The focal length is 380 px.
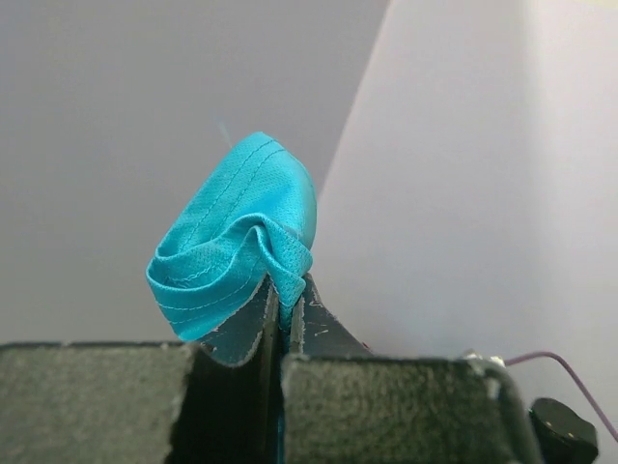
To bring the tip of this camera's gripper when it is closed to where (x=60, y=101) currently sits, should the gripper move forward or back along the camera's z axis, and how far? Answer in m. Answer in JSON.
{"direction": "forward", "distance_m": 0.293}

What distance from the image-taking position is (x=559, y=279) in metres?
0.655

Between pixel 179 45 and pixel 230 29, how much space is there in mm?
84

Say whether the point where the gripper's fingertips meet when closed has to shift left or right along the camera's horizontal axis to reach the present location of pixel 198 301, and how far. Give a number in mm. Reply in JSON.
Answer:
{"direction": "left", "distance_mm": 34}

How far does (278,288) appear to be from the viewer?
4.66 inches

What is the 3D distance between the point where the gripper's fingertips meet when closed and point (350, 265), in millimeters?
831

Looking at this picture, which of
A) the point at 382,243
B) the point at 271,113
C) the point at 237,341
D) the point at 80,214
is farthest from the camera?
the point at 382,243

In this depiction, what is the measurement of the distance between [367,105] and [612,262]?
54.4 cm

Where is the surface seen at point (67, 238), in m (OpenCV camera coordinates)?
(-0.351, 0.006, 0.546)

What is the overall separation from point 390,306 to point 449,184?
32.7 cm

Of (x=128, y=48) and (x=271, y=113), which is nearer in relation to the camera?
(x=128, y=48)

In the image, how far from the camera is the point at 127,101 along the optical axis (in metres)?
0.497

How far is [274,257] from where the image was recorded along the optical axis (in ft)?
0.408

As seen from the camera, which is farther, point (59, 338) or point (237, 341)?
point (59, 338)

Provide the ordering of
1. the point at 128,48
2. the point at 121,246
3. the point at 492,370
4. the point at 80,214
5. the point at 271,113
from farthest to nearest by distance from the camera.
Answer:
1. the point at 271,113
2. the point at 121,246
3. the point at 80,214
4. the point at 128,48
5. the point at 492,370

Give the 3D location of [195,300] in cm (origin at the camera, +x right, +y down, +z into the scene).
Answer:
(-4.1, 2.4, 13.7)

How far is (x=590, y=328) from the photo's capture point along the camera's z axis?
25.18 inches

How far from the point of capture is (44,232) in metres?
0.518

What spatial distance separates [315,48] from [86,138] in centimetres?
41.3

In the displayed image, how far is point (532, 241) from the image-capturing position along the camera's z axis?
26.35 inches

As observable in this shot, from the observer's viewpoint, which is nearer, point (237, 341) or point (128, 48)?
point (237, 341)

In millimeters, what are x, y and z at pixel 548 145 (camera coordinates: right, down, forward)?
(399, -147, 618)

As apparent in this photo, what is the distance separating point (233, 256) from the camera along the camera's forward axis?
13.4cm

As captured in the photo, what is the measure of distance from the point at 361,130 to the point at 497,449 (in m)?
0.883

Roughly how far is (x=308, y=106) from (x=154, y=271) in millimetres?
669

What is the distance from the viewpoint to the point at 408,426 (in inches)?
1.17

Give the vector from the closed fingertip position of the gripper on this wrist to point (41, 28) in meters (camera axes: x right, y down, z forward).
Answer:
(-0.275, -0.234, 0.244)
